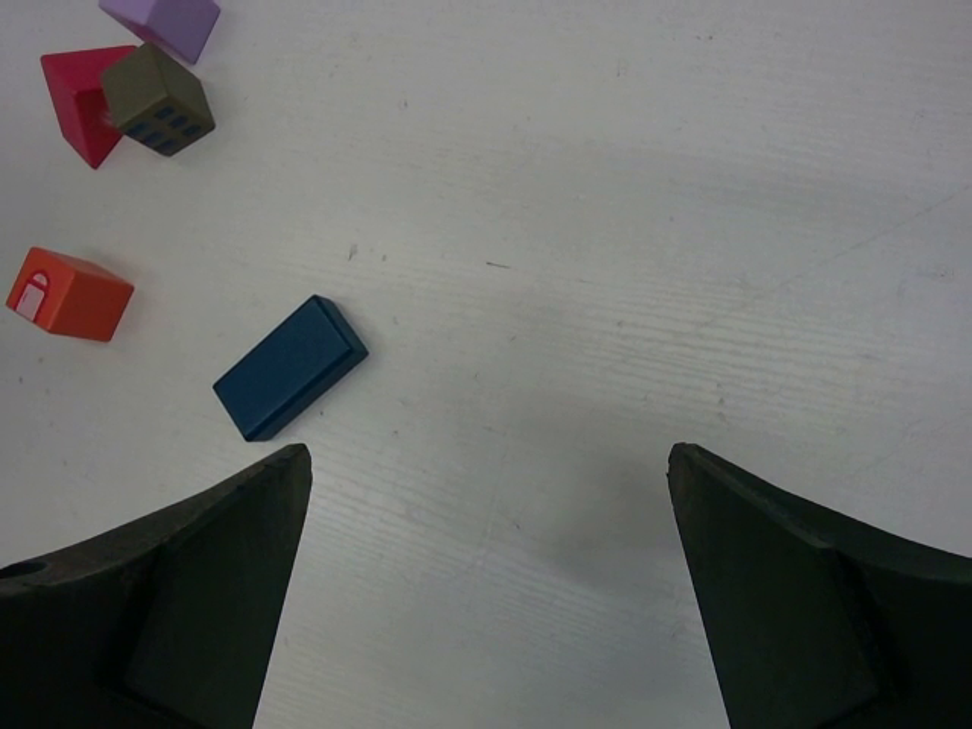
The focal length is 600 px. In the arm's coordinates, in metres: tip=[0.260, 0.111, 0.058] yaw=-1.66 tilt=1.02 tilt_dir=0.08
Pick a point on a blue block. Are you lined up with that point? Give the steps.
Blue block: at (315, 348)
Going straight down, the gripper lands at: (545, 445)
Error right in the image ≈ -0.087 m
Error up in the image ≈ 0.036 m
Image right, in the arm's axes = (cos(yaw), sin(yaw)) = (cos(-1.66), sin(-1.66)) = (-0.089, -0.996)
Image up, in the arm's axes = (-sin(yaw), cos(yaw)) = (0.996, -0.089)
Move = error right × image right + error up × image up = -0.087 × (-0.089, -0.996) + 0.036 × (0.996, -0.089) = (0.044, 0.083) m
Target = tip + move = (0.260, 0.111) + (0.044, 0.083) = (0.304, 0.194) m
Length of the move = √(0.044² + 0.083²) = 0.094 m
Lined up (within 0.02 m)? 0.094 ≥ 0.02, so no
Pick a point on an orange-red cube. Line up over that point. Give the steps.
Orange-red cube: at (63, 292)
Going straight down, the gripper lands at: (545, 445)
Error right in the image ≈ -0.197 m
Error up in the image ≈ 0.063 m
Image right, in the arm's axes = (cos(yaw), sin(yaw)) = (cos(-1.66), sin(-1.66)) = (-0.089, -0.996)
Image up, in the arm's axes = (-sin(yaw), cos(yaw)) = (0.996, -0.089)
Move = error right × image right + error up × image up = -0.197 × (-0.089, -0.996) + 0.063 × (0.996, -0.089) = (0.080, 0.191) m
Target = tip + move = (0.260, 0.111) + (0.080, 0.191) = (0.340, 0.302) m
Length of the move = √(0.080² + 0.191²) = 0.207 m
Lined up already (within 0.02 m)? 0.207 ≥ 0.02, so no
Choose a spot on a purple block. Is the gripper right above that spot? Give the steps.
Purple block: at (190, 29)
Going straight down, the gripper lands at: (545, 445)
Error right in the image ≈ -0.158 m
Error up in the image ≈ 0.185 m
Image right, in the arm's axes = (cos(yaw), sin(yaw)) = (cos(-1.66), sin(-1.66)) = (-0.089, -0.996)
Image up, in the arm's axes = (-sin(yaw), cos(yaw)) = (0.996, -0.089)
Move = error right × image right + error up × image up = -0.158 × (-0.089, -0.996) + 0.185 × (0.996, -0.089) = (0.198, 0.141) m
Target = tip + move = (0.260, 0.111) + (0.198, 0.141) = (0.458, 0.252) m
Length of the move = √(0.198² + 0.141²) = 0.243 m
Lined up (within 0.02 m)? 0.243 ≥ 0.02, so no
